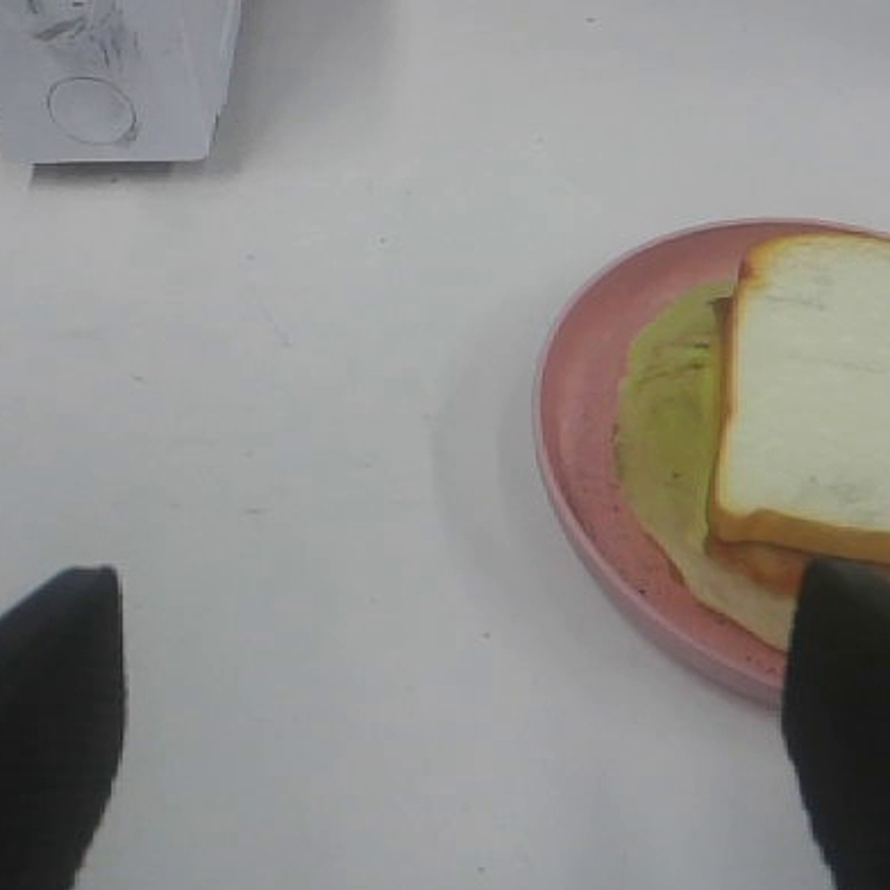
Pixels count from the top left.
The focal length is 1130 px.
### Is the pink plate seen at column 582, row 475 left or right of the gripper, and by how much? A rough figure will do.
Maybe 5 cm to the right.

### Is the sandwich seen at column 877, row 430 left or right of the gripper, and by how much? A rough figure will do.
Maybe 14 cm to the right.

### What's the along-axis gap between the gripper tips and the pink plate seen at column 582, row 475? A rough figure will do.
I'd say 27 cm.

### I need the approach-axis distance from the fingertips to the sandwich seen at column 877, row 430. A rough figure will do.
It's 24 cm.

